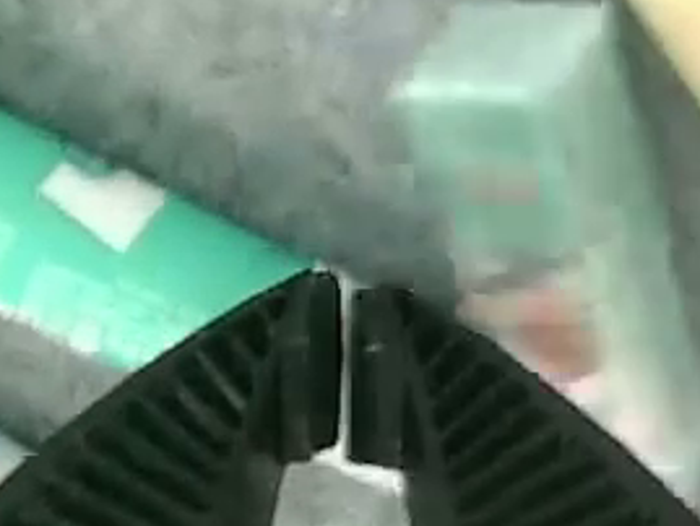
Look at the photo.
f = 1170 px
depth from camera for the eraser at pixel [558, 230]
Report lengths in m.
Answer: 0.109 m
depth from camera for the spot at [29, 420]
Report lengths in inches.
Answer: 6.5 in
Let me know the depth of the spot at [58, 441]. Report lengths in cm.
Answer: 10.3 cm
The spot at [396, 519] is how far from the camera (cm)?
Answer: 16.7 cm
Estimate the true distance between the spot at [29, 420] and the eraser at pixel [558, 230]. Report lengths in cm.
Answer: 8.6 cm
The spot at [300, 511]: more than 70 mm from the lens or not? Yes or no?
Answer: yes
